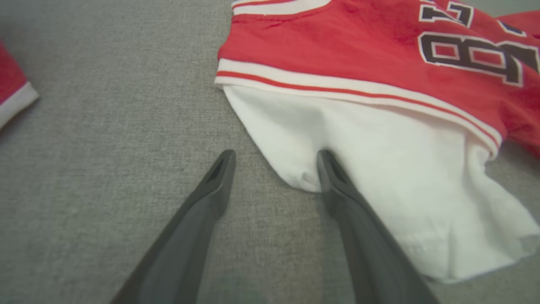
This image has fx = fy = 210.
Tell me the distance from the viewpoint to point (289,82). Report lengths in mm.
122
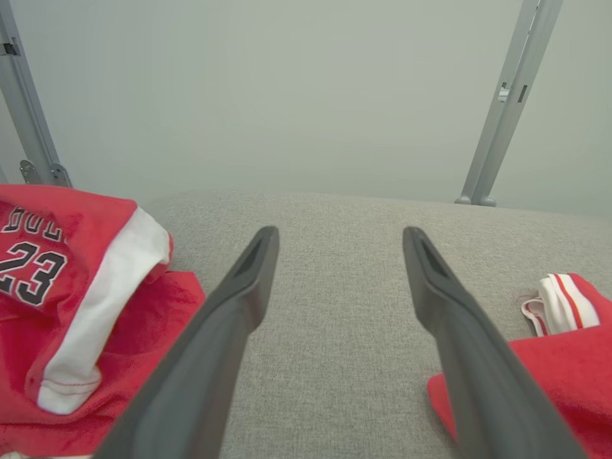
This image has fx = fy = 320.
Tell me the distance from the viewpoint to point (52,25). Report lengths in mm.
604
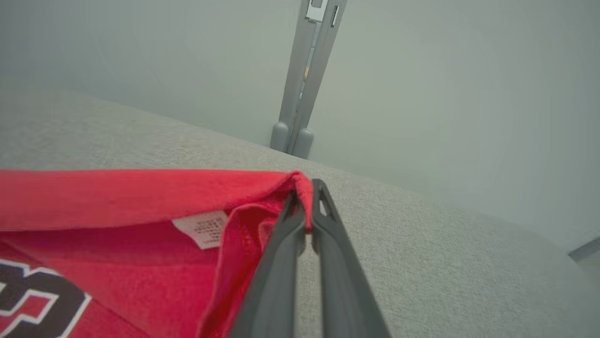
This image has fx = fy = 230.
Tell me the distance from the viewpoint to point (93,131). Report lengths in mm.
248
